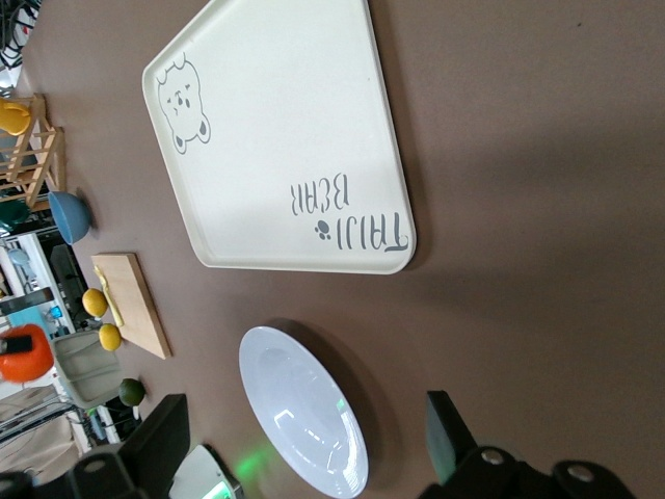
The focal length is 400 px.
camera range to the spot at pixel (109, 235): 92.1 centimeters
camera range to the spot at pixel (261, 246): 46.4 centimeters
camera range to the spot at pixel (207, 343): 70.0 centimeters
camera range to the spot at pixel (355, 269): 35.7 centimeters
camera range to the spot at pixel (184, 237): 62.0 centimeters
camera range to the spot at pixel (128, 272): 85.4 centimeters
